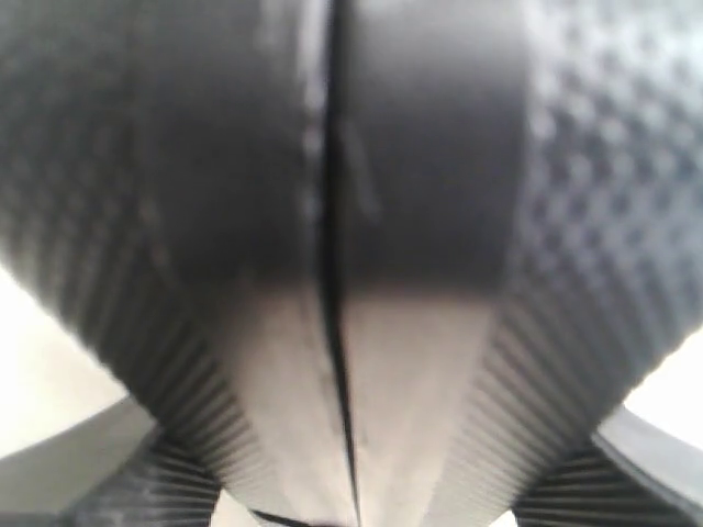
Prompt: how far away is point (626, 505) from the camera in this shot
Use centimetres. Just the number.
Response: 7.0

